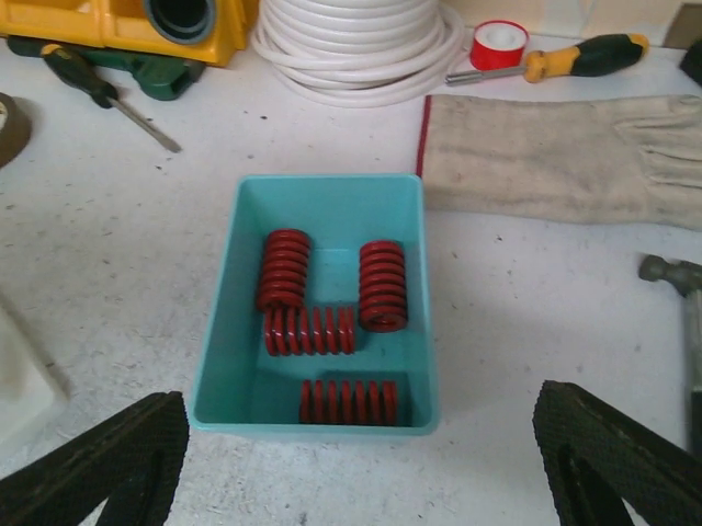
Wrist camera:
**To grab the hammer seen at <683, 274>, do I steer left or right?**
Right.

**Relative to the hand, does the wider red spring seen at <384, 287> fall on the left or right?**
Right.

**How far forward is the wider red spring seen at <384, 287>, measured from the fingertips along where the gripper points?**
Approximately 15.0cm.

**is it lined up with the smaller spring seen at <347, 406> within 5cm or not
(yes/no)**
No.

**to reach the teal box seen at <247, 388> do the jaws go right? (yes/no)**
No.

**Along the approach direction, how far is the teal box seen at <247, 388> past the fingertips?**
Approximately 11.3cm.

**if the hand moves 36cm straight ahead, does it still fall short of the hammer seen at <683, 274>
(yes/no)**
No.

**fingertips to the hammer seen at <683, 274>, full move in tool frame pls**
Right: 21.2cm, down: 5.7cm, forward: 17.1cm.

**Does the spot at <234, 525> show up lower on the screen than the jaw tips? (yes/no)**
Yes.

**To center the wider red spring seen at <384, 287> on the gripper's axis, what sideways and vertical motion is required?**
Right: 1.8cm, down: 5.6cm.

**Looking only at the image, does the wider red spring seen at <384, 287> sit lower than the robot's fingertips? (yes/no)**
No.

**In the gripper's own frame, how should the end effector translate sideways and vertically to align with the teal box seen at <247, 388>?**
Left: 6.1cm, down: 10.2cm.

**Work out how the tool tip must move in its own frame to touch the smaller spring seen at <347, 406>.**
Left: 0.3cm, down: 9.3cm, forward: 9.1cm.

